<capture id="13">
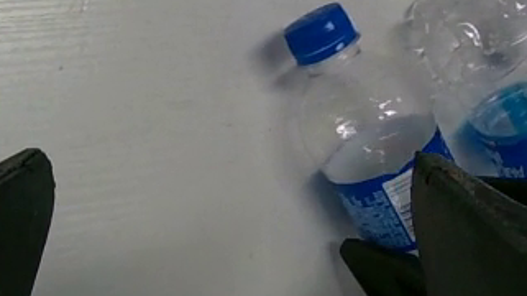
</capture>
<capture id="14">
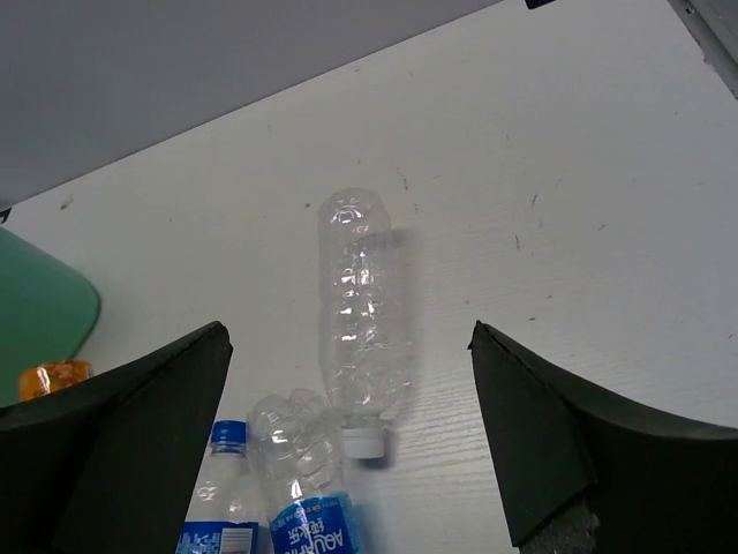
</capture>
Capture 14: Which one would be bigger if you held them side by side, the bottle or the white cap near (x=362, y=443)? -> bottle
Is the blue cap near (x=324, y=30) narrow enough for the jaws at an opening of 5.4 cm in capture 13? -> Yep
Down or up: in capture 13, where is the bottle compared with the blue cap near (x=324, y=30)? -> down
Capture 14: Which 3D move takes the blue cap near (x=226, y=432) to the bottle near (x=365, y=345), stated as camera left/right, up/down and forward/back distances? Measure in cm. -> right 10.9, up 6.9, back 0.1
